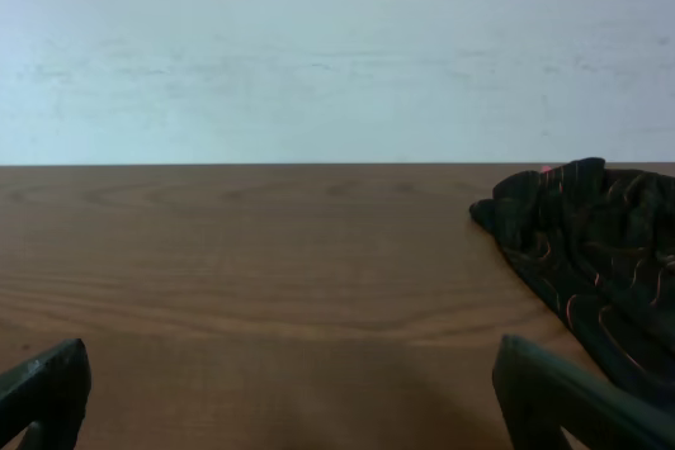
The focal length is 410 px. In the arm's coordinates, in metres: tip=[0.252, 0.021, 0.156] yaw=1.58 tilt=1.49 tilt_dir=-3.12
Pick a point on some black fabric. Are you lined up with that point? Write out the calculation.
Black fabric: pixel (591, 226)
Going straight down, the gripper lands: below the image
Offset right in the image ≈ 0.292 m
Offset up in the image ≈ 0.291 m
Image right, in the arm's axes = (cos(yaw), sin(yaw)) = (cos(1.58), sin(1.58)) = (-0.009, 1.000)
Image up, in the arm's axes = (-sin(yaw), cos(yaw)) = (-1.000, -0.009)
Move = offset right × image right + offset up × image up = 0.292 × (-0.009, 1.000) + 0.291 × (-1.000, -0.009) = (-0.294, 0.289) m
New position = tip + move = (0.252, 0.021) + (-0.294, 0.289) = (-0.042, 0.310) m
Distance to move = √((-0.294)² + 0.289²) = 0.412 m
Lined up (within 0.02 m)? 0.412 ≥ 0.02, so no
